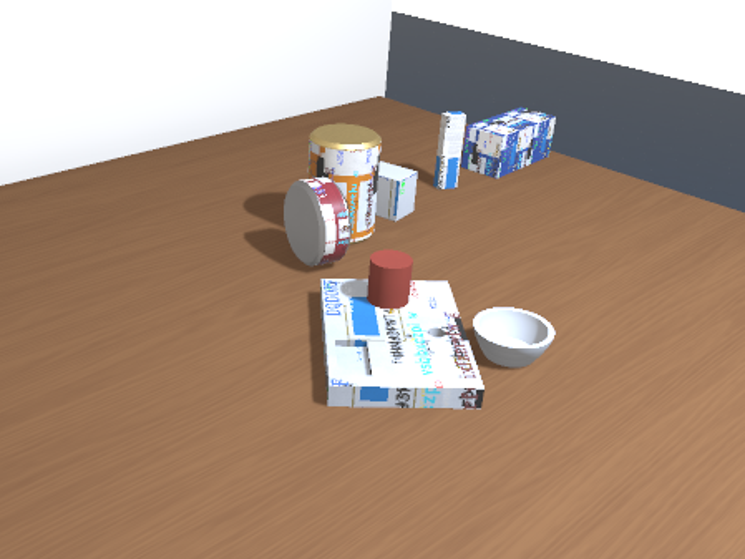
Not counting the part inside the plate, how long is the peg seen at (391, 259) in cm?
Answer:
Approximately 4.0 cm.
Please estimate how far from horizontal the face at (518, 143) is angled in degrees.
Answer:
Approximately 90°.
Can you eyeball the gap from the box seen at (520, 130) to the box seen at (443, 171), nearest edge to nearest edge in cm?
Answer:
Approximately 5.9 cm.
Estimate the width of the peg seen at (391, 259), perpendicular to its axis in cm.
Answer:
Approximately 3.7 cm.
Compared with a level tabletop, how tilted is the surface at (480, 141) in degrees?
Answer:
Approximately 90°.
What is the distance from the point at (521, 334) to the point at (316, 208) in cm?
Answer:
Approximately 22.4 cm.
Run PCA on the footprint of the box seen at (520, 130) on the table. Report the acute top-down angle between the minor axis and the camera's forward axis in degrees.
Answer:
Approximately 50°.
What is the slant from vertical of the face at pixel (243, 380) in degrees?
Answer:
Approximately 90°.
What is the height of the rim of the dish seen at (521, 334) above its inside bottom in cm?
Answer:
Approximately 2.2 cm.
